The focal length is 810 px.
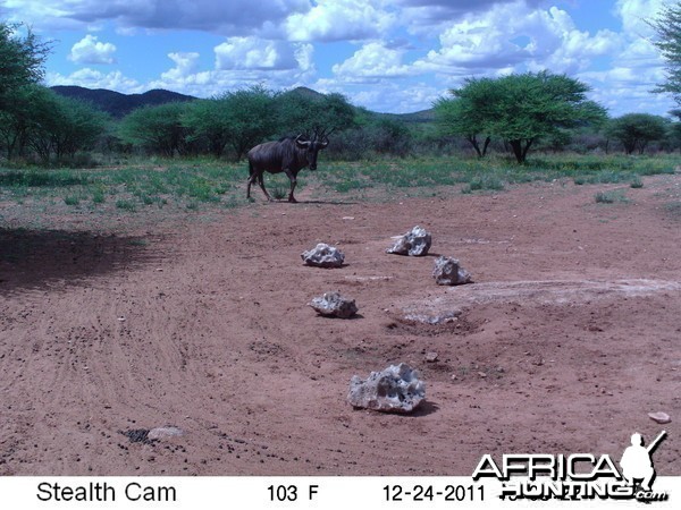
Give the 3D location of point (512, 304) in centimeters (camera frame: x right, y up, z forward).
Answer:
(183, -52, 864)

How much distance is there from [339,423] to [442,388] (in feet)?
4.16

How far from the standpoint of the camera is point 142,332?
8.07 meters

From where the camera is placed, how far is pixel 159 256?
12109 millimetres

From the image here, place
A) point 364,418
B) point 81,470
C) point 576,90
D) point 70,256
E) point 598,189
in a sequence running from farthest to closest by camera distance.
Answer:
point 576,90 > point 598,189 > point 70,256 > point 364,418 > point 81,470

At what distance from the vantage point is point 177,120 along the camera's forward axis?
50.0 m

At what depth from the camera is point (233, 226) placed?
15.7 m

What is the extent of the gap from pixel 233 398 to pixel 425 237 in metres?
6.27

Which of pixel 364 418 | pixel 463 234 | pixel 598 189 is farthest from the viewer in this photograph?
pixel 598 189

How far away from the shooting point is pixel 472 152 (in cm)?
5588

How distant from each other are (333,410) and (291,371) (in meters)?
1.06

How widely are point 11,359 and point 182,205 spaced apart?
11.7 m

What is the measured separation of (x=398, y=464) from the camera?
17.0 feet

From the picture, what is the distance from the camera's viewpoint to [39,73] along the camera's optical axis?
18.7 m

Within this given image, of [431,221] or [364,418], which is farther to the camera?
[431,221]

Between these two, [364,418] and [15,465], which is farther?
[364,418]

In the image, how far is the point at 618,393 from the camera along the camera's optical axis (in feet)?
21.1

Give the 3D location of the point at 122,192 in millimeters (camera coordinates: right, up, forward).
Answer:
(-5919, 1706, 22016)

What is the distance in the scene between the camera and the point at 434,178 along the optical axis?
1026 inches

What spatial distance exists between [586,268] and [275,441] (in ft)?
22.1

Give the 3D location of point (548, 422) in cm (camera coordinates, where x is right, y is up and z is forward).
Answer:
(150, -121, 587)

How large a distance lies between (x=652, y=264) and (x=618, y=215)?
528 centimetres
